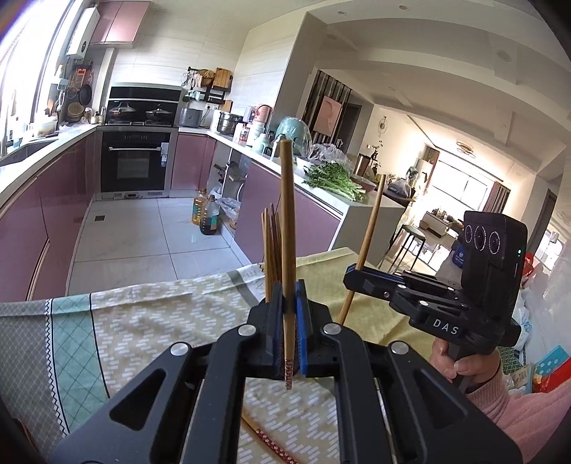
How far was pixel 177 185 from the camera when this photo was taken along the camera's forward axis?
2.184 metres

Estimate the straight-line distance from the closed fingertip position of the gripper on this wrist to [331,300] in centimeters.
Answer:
33.4

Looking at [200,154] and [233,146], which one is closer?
[233,146]

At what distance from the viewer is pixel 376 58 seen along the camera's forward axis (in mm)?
1884

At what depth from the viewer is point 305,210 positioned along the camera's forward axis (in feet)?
3.346

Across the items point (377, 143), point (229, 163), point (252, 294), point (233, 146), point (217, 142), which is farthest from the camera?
point (377, 143)

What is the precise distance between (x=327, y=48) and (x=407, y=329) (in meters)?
3.336

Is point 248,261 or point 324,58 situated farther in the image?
point 324,58

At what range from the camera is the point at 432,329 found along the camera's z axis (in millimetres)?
120

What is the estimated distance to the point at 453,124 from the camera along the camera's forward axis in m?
2.853

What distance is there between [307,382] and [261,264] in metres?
0.260

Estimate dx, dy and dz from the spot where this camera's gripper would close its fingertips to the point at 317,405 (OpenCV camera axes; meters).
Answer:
(0.040, 0.200, 0.094)

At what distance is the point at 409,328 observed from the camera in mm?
401

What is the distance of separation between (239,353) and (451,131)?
5825mm

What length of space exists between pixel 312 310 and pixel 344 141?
4.605 meters

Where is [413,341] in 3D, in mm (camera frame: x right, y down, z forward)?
(268, 234, 369)

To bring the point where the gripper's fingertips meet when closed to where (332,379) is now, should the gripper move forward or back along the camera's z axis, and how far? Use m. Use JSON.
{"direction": "forward", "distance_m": 0.137}

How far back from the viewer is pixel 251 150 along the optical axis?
1373mm

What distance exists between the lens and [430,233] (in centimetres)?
403.0

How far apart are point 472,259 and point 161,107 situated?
8.868 ft

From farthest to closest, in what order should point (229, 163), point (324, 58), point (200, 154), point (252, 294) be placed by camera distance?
point (324, 58), point (200, 154), point (229, 163), point (252, 294)

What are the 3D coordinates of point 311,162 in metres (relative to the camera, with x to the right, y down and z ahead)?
(0.127, -0.370, 1.148)

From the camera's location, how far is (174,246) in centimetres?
155.4

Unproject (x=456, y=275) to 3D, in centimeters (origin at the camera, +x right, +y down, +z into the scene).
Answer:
(276.2, 73.3, 276.2)

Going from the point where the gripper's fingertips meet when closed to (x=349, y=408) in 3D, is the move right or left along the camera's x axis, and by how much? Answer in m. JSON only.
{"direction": "right", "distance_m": 0.017}

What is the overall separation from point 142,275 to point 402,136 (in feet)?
20.497

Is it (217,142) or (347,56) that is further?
(347,56)
